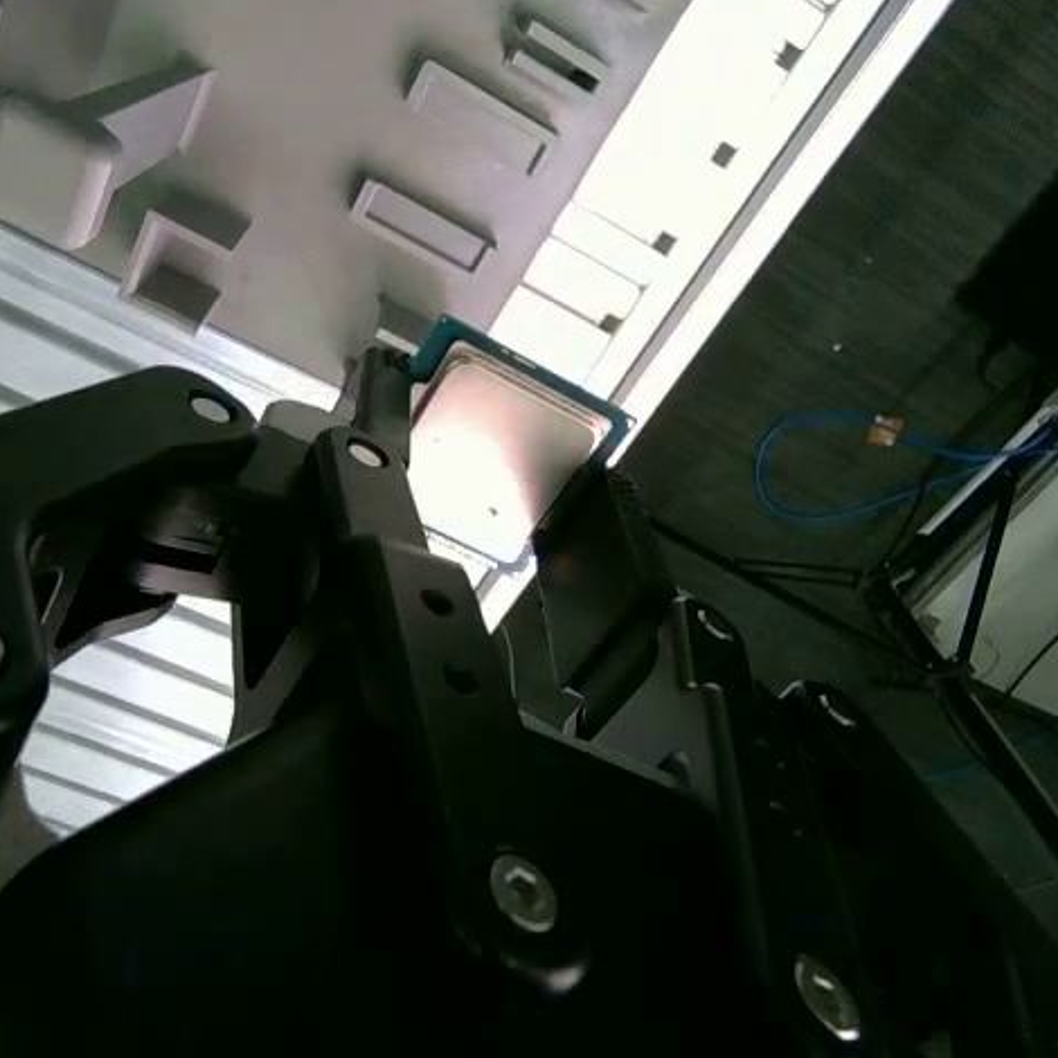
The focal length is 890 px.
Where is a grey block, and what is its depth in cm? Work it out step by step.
Location: (505, 133)
Opposite edges: (415, 82), (545, 159)
Span in pixels = √((545 - 415)² + (159 - 82)²) = 151 px
Real span ≈ 5.6 cm
Distance from the camera = focal length × real span / span in pixels = 890 × 5.6 / 151 = 33.0 cm
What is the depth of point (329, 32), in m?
0.323
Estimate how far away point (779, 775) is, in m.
0.090
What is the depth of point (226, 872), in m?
0.063
